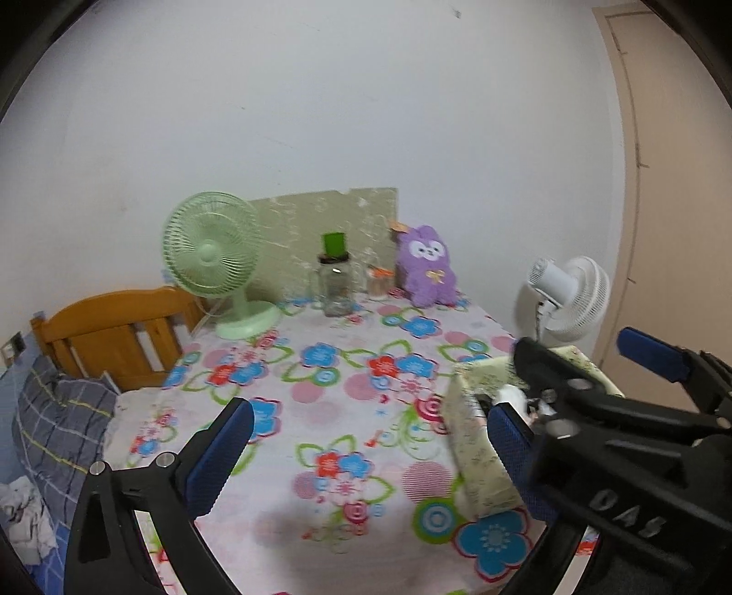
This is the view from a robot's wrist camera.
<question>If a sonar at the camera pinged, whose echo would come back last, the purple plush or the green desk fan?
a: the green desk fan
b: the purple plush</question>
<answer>b</answer>
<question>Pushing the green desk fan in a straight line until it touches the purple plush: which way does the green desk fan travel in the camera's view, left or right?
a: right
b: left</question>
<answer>a</answer>
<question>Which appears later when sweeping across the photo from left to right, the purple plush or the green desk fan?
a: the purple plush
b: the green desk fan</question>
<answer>a</answer>
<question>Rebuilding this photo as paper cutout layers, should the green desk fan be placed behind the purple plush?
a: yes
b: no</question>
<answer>b</answer>
